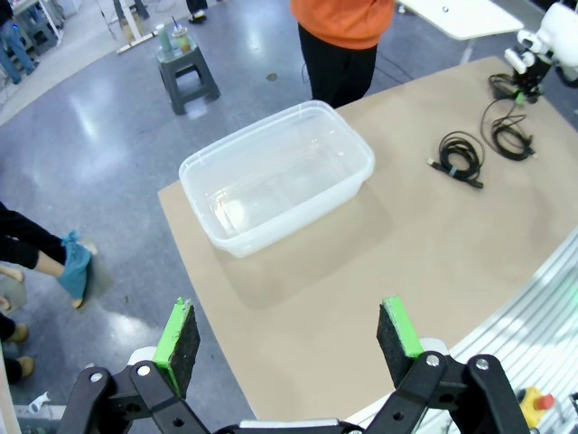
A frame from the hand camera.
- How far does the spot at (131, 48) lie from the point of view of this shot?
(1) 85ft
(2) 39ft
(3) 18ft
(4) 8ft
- 4
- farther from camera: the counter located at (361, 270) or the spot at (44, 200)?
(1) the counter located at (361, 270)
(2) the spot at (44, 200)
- 2
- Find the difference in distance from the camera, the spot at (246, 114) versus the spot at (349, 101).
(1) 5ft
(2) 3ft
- 2
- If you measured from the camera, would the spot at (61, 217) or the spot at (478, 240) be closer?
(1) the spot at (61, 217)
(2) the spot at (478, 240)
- 2
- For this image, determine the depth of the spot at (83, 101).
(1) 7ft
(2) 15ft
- 1
